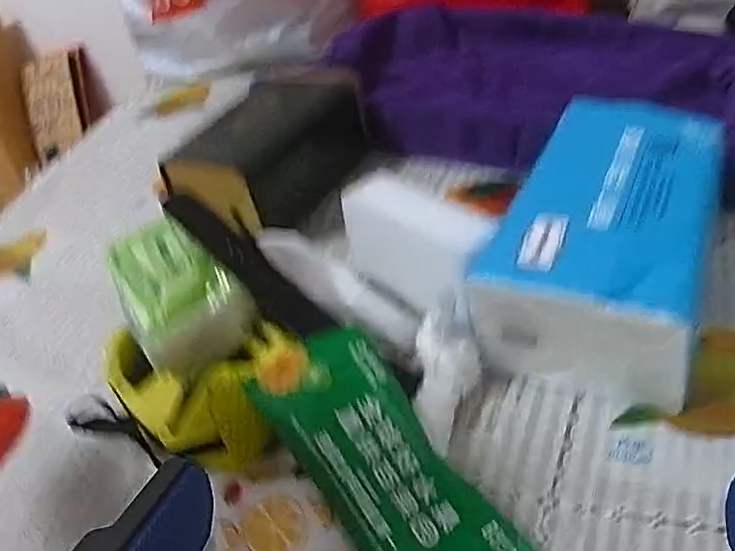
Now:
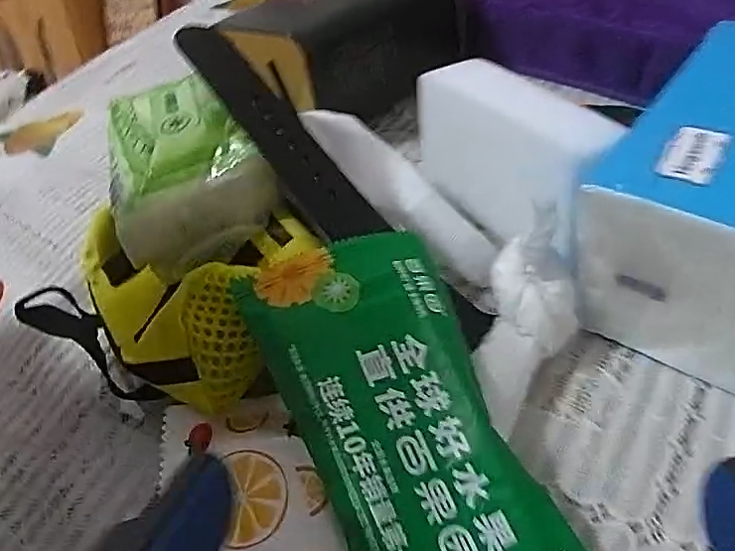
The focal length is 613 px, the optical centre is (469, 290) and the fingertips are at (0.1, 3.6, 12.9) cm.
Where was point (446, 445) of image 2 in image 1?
[404, 464]
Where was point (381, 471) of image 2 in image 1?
[367, 489]
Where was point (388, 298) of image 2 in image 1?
[349, 373]
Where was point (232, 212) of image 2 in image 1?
[227, 328]
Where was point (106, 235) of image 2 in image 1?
[126, 353]
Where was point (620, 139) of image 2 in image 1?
[493, 235]
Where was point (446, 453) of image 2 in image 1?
[405, 470]
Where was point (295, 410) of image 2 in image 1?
[301, 460]
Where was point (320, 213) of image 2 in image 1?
[289, 318]
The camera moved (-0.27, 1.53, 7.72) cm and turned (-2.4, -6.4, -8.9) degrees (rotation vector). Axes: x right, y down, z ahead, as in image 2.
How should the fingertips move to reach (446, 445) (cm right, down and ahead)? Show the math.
Same point in image 1: (404, 464)
Lens distortion: too large to triangulate
Estimated depth ≈ 14.1 cm
Right of the camera = (x − centre x) × depth ÷ focal length = (446 − 469) × 14.1 ÷ 613 = -0.5 cm
Down from the camera = (y − centre y) × depth ÷ focal length = (445 − 290) × 14.1 ÷ 613 = 3.6 cm
Offset = (right, down, depth) − fingertips = (-0.5, 3.6, 14.1) − (0.1, 3.6, 12.9) = (-0.6, 0.0, 1.2) cm
Between the fingers? maybe
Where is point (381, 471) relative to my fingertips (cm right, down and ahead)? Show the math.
Same point in image 1: (367, 489)
Lens distortion: too large to triangulate
Estimated depth ≈ 13.5 cm
Right of the camera = (x − centre x) × depth ÷ focal length = (381 − 469) × 13.5 ÷ 613 = -1.9 cm
Down from the camera = (y − centre y) × depth ÷ focal length = (471 − 290) × 13.5 ÷ 613 = 4.0 cm
Offset = (right, down, depth) − fingertips = (-1.9, 4.0, 13.5) − (0.1, 3.6, 12.9) = (-2.0, 0.4, 0.6) cm
Between the fingers? maybe
